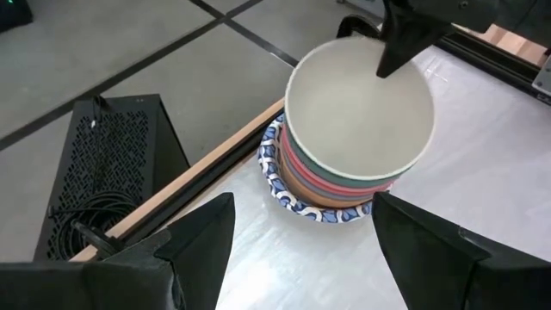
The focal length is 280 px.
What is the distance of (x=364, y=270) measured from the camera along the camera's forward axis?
0.36 meters

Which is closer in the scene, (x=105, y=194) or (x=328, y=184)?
(x=328, y=184)

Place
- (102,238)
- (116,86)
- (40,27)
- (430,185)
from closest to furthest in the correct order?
(102,238) < (430,185) < (116,86) < (40,27)

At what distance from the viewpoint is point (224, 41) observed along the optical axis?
73.72 inches

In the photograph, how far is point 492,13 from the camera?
188 millimetres

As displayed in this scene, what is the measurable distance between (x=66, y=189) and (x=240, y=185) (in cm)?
51.3

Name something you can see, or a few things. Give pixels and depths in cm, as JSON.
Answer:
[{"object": "cream bowl", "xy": [358, 108], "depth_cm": 33.5}]

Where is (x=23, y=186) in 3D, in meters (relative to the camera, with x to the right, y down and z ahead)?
(-1.148, 0.134, 1.245)

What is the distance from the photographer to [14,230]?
114.2cm

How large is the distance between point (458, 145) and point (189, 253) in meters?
0.53

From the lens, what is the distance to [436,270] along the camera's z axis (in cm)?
7.0

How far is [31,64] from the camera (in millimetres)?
1656

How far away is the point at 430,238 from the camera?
0.234 feet

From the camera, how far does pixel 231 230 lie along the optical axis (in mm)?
100

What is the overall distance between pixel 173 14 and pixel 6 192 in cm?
149.8

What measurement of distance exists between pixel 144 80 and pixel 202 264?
71.13 inches

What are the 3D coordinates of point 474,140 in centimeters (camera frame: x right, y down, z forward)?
(34.5, -2.8, 48.4)

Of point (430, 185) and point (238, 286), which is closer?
point (238, 286)
